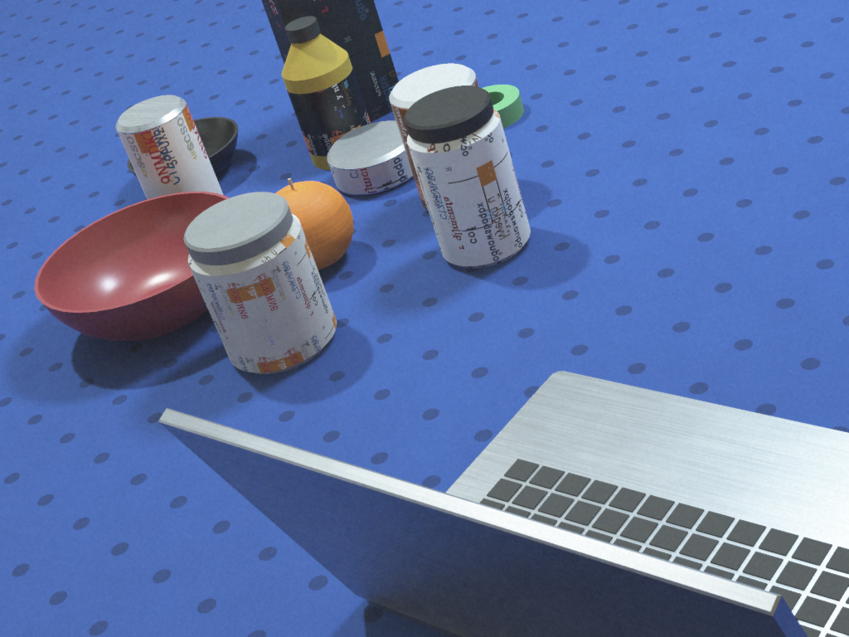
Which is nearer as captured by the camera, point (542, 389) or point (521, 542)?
point (521, 542)

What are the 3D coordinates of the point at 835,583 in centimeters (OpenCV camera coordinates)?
(21.0, 13.6, 69.9)

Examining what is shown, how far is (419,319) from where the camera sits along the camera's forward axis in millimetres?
1039

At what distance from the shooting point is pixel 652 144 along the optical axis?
45.94 inches

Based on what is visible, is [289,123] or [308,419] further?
[289,123]

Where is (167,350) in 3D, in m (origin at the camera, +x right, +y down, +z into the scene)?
(-0.208, 0.026, 1.105)

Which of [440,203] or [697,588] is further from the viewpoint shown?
[440,203]

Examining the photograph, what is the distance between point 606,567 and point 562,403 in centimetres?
38.4

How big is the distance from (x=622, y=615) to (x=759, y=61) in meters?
0.81

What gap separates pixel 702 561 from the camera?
739 mm

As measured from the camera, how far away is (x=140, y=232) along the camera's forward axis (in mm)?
1208

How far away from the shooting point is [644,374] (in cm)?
90.7

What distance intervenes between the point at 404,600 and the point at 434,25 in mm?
932

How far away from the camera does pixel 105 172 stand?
1448 millimetres

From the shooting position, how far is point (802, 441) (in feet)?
2.61

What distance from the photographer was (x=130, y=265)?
3.945 ft

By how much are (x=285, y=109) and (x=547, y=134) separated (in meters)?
0.34

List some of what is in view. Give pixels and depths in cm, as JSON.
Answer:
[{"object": "jar", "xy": [467, 176], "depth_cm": 102.5}]
